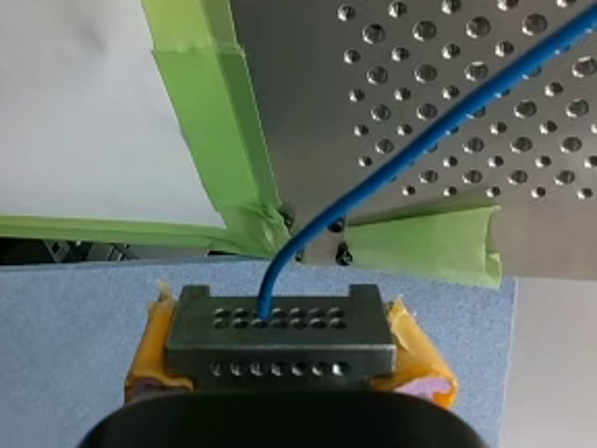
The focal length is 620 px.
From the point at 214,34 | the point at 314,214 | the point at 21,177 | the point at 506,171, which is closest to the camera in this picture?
the point at 214,34

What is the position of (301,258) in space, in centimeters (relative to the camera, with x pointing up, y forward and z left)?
(-2.1, 38.9, -0.2)

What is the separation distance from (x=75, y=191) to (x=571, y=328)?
1.562 ft

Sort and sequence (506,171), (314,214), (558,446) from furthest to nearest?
(558,446) → (314,214) → (506,171)

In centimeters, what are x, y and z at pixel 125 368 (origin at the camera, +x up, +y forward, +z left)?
(-11.0, 47.0, 13.2)

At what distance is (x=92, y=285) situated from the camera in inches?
16.78

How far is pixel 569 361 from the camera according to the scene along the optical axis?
65.6cm

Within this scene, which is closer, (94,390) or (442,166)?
(442,166)

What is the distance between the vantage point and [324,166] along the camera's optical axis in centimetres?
32.6

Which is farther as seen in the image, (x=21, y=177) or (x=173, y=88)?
(x=21, y=177)

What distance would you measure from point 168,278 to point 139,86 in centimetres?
15.2

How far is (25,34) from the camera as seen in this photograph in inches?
11.93

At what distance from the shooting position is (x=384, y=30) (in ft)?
0.852

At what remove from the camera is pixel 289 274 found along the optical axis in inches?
16.06

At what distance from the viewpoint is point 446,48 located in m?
0.264

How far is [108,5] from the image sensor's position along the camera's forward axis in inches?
10.95

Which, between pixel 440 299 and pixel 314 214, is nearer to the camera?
pixel 314 214

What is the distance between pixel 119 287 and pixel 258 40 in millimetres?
221

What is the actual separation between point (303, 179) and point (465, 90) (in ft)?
0.325

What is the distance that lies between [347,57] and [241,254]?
17.0 cm

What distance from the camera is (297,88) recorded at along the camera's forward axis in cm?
29.1

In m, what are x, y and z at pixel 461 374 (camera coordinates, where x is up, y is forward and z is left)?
(-0.109, 0.456, -0.117)

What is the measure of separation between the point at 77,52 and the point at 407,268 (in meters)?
0.211
